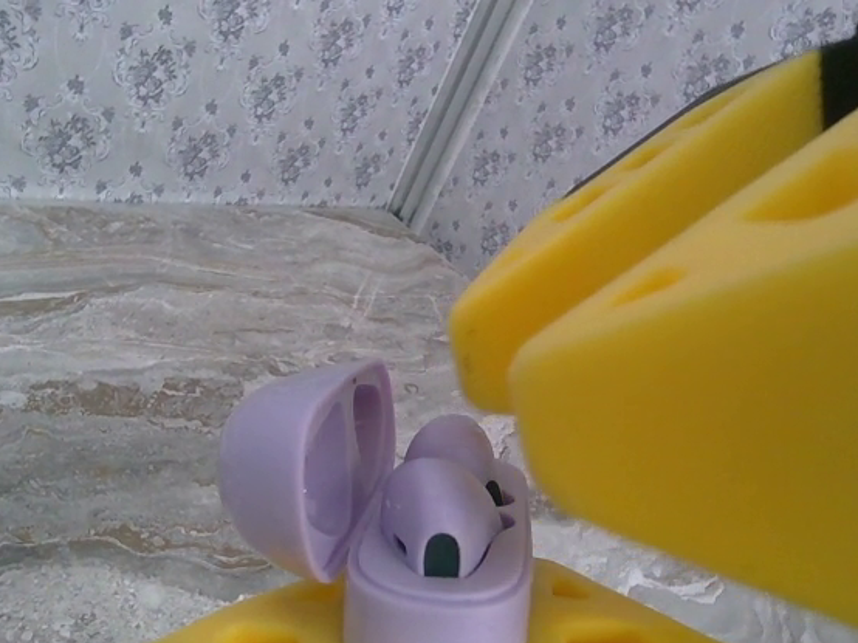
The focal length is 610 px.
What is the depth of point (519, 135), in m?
0.725
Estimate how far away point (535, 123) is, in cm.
71.0
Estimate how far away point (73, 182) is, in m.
0.499
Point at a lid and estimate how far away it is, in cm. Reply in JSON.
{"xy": [279, 499], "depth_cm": 6.0}
